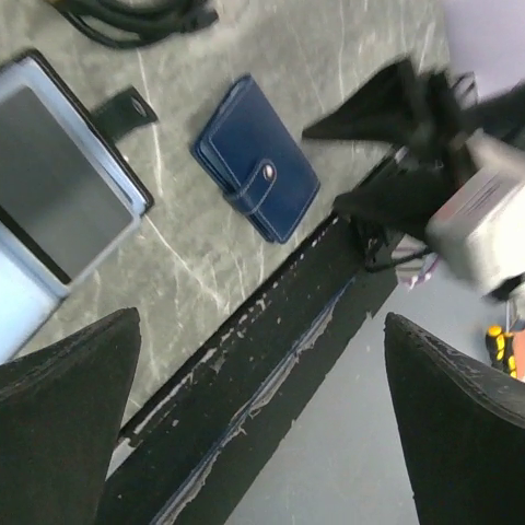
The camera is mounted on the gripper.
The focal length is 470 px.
From one end to the other, the card holder @ (247, 152) is roughly 10.5 centimetres.
The card holder @ (247, 152) appears at a camera distance of 32.6 centimetres.
